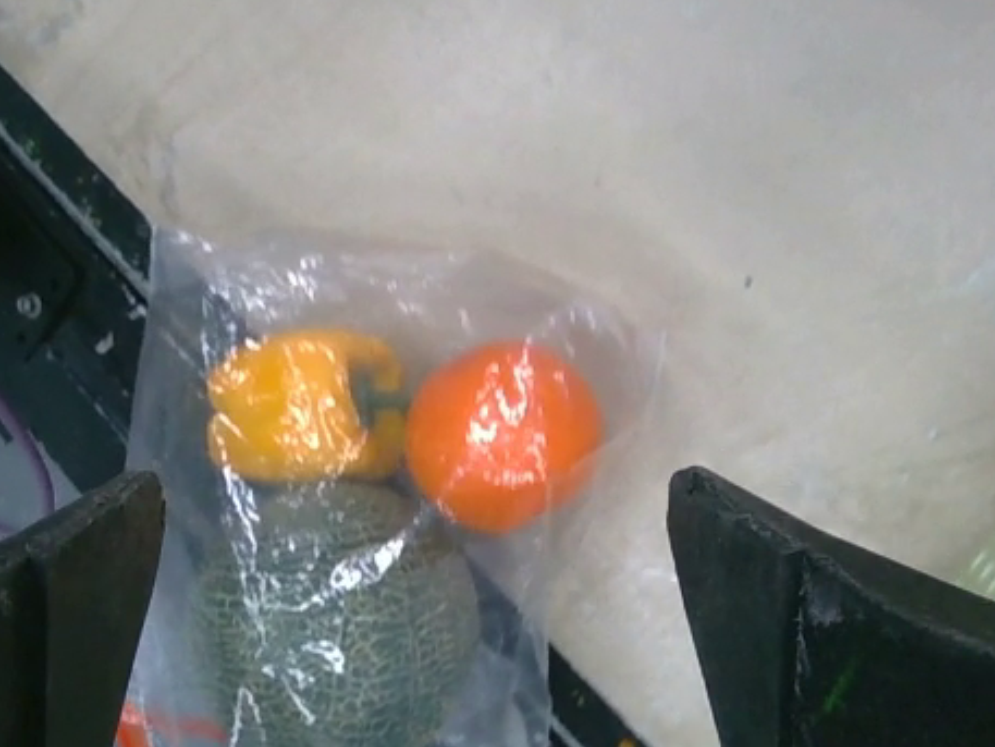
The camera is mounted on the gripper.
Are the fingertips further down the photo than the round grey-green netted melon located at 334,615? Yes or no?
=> No.
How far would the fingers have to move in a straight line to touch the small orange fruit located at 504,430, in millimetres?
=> About 165 millimetres.
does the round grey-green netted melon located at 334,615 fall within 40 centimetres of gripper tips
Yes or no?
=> yes
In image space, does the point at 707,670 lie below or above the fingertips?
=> Below.
